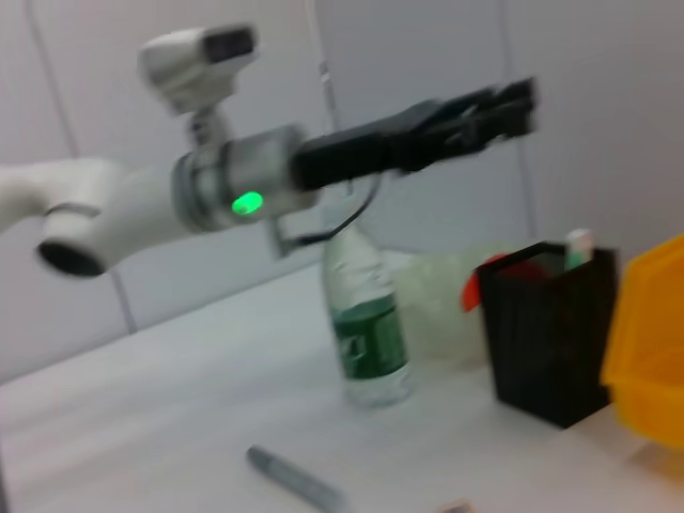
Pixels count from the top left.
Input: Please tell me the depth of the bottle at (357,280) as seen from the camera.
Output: 53.2 cm.
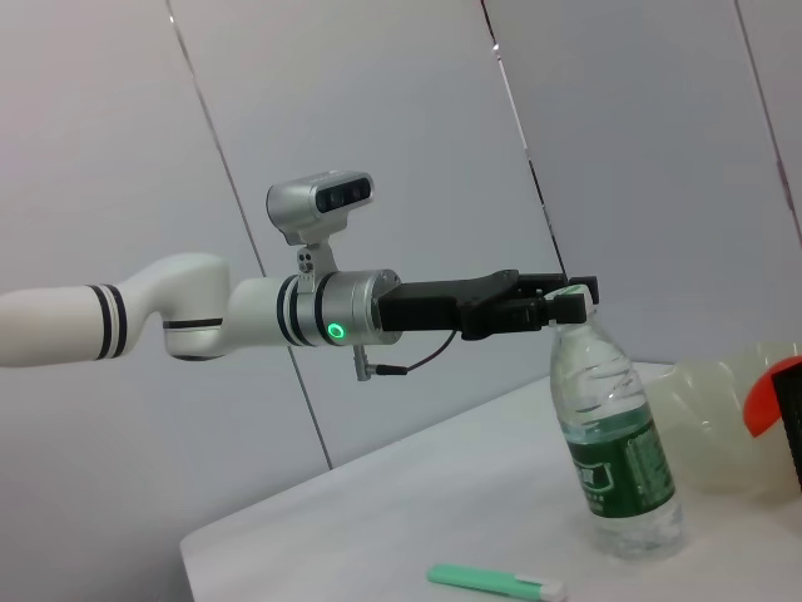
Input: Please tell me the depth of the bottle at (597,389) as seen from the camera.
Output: 50.3 cm.
